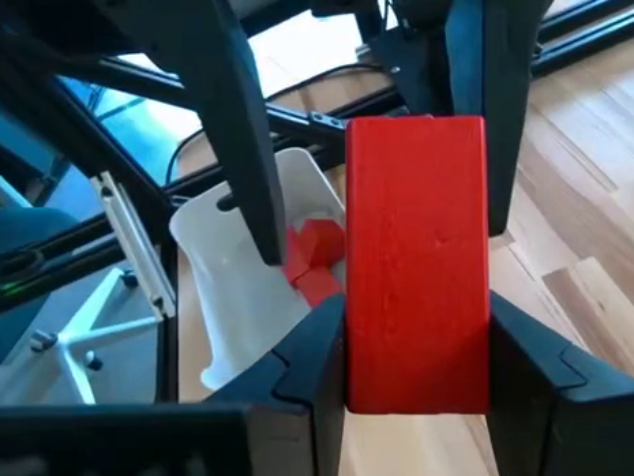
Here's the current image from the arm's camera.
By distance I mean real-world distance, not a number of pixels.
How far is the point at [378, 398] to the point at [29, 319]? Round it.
Approximately 1.24 metres.
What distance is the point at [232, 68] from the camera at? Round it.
Approximately 0.10 metres.
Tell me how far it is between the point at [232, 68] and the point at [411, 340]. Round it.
Approximately 0.07 metres.
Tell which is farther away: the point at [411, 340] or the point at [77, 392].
The point at [77, 392].
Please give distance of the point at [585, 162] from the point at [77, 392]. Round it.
Approximately 1.49 metres.
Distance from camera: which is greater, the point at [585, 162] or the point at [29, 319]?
The point at [29, 319].
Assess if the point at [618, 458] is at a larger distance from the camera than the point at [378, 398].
No.
